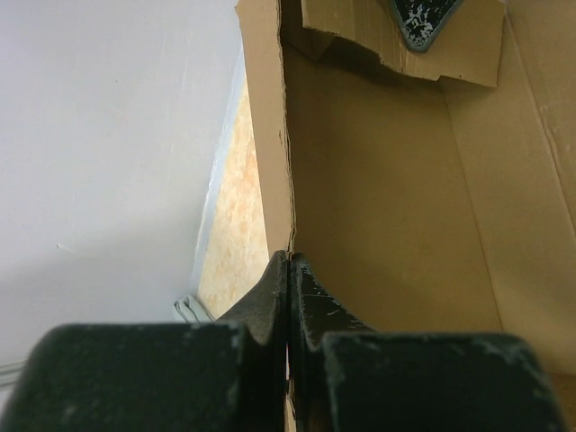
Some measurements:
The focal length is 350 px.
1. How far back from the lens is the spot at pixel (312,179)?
approx. 20.9 cm
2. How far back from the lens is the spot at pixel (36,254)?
approx. 58.2 cm
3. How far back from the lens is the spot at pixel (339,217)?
approx. 21.2 cm
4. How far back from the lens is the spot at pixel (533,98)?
approx. 23.1 cm
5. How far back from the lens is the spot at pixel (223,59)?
approx. 58.4 cm
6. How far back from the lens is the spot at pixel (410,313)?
approx. 22.1 cm
